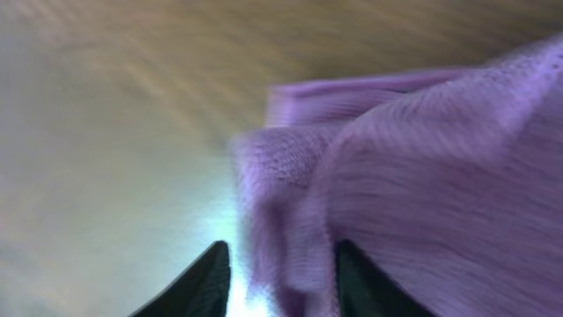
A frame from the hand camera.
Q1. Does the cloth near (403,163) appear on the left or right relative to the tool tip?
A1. right

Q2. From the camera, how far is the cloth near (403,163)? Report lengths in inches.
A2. 5.1

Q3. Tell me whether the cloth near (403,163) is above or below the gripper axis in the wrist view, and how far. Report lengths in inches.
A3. up: 0.6

